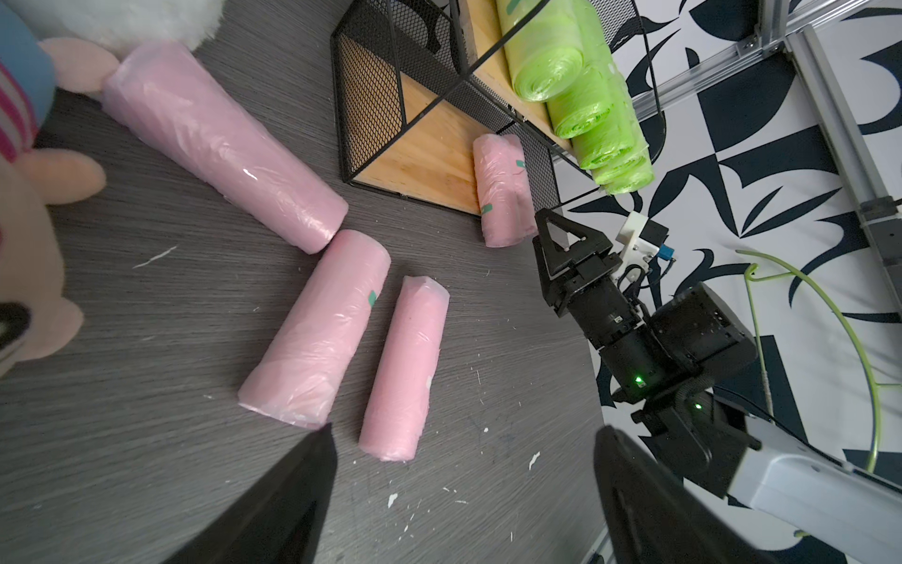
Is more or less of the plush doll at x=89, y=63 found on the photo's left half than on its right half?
more
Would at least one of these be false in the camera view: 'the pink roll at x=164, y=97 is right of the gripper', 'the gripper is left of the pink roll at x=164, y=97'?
yes
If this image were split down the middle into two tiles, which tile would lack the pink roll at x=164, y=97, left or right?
right
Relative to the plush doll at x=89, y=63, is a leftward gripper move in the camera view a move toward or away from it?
toward
